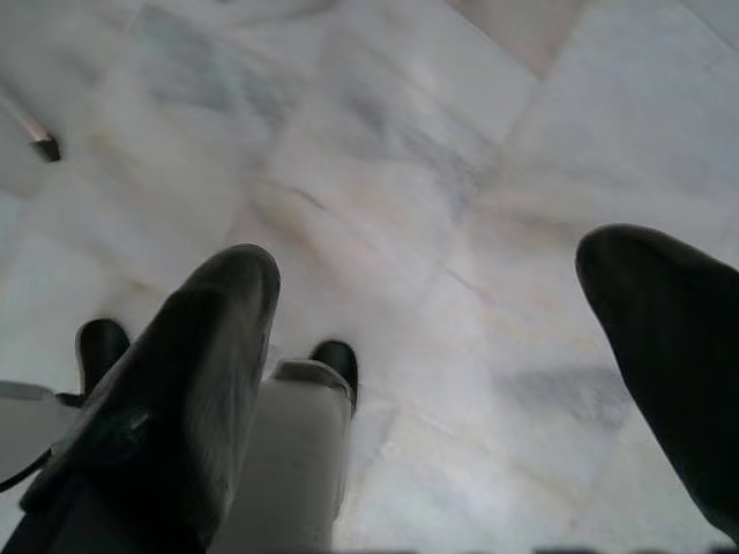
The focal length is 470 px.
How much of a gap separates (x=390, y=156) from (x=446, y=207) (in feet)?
0.349

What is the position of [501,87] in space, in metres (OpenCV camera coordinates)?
(0.189, -0.270, 0.669)

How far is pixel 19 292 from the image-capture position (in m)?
0.641

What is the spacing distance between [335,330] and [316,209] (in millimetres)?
171

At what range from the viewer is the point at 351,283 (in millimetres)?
648

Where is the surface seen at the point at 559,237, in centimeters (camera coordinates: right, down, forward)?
(26.5, -5.2, 65.3)

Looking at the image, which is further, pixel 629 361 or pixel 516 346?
pixel 516 346

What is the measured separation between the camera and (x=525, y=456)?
0.630 metres

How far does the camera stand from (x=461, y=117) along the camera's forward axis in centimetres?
66.5

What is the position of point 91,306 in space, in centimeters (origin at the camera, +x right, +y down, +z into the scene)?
(-38.4, 4.4, 64.0)

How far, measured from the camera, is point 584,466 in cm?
62.9

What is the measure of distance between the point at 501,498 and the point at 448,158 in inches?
18.51

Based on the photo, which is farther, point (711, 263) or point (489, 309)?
point (489, 309)

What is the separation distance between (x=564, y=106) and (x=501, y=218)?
0.619ft

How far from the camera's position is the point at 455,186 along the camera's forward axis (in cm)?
65.8

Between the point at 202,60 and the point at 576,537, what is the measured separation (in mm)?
843

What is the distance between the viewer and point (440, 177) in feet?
2.162

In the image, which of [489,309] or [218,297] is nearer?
[218,297]

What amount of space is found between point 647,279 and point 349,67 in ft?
2.184

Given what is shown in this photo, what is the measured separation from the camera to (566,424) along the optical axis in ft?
2.075

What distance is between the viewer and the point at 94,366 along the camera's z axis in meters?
0.612
